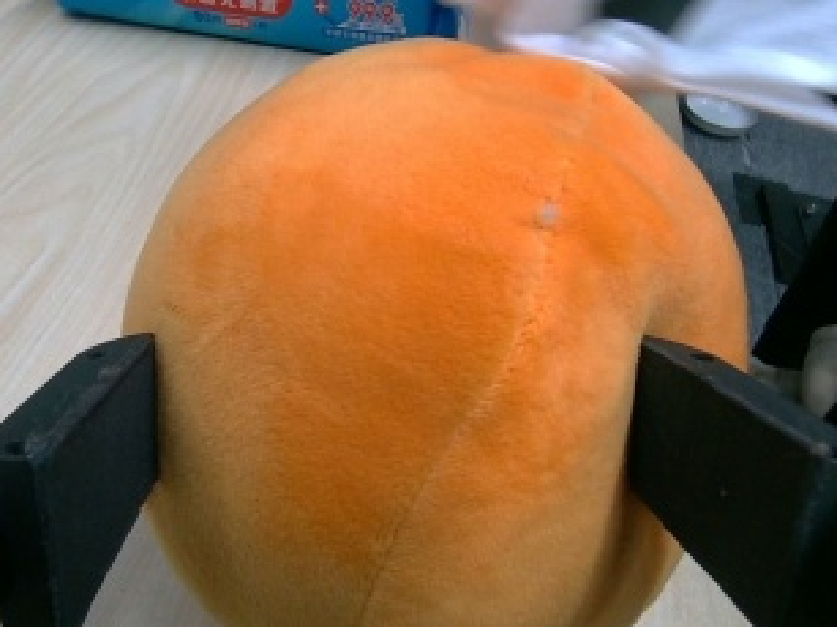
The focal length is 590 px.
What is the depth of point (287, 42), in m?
0.288
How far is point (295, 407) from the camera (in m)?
0.074
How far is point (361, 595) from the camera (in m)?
0.069
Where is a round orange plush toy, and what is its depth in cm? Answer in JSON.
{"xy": [437, 230], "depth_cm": 7.5}
